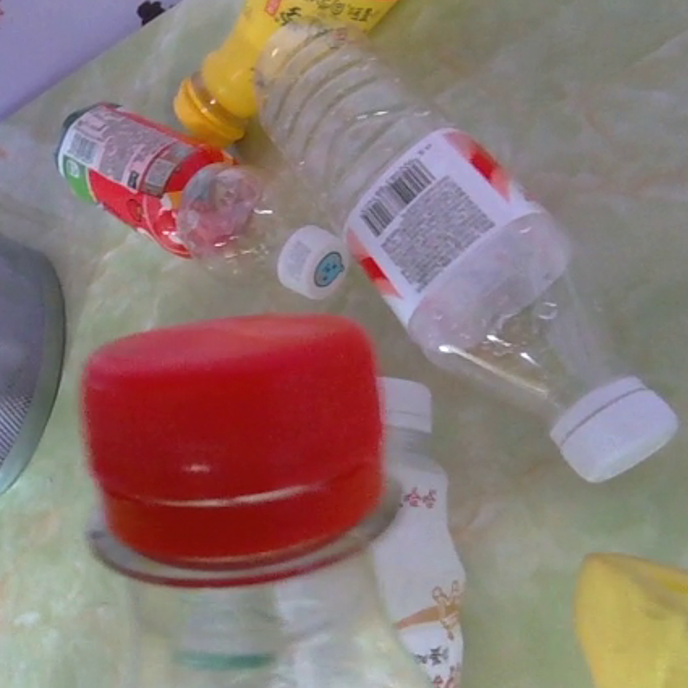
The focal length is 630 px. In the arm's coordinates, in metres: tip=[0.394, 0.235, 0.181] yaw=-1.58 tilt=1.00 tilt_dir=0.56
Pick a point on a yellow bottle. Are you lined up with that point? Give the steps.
Yellow bottle: pixel (256, 38)
Going straight down, the gripper lands at: (595, 576)
Gap right in the image ≈ -0.095 m
Gap up in the image ≈ 0.255 m
Image right, in the arm's axes = (cos(yaw), sin(yaw)) = (cos(-1.58), sin(-1.58)) = (-0.009, -1.000)
Image up, in the arm's axes = (-sin(yaw), cos(yaw)) = (1.000, -0.009)
Move = gap right · image right + gap up · image up = -0.095 · (-0.009, -1.000) + 0.255 · (1.000, -0.009) = (0.256, 0.093) m
Goal = tip + move = (0.394, 0.235) + (0.256, 0.093) = (0.650, 0.328) m
Distance to move = √(0.256² + 0.093²) = 0.272 m
Lined up (within 0.02 m)? 0.272 ≥ 0.02, so no
